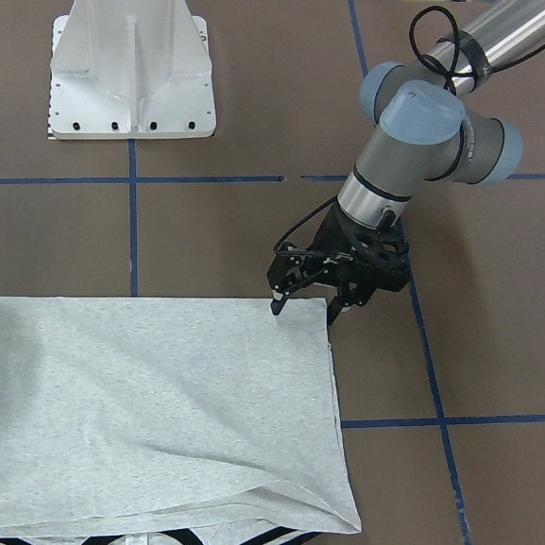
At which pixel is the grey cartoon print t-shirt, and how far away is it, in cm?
(105, 440), 80.9 cm
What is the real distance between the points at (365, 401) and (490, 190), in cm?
42.8
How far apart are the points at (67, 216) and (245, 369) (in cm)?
35.2
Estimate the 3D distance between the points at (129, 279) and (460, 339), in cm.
47.3
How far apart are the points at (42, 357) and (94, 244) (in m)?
0.193
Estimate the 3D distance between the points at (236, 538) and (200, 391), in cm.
18.9
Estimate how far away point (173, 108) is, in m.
1.045
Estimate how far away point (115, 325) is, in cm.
88.2
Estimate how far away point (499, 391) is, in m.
0.880
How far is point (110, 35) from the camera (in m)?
0.944
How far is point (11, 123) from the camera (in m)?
1.029
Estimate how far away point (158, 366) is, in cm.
85.6
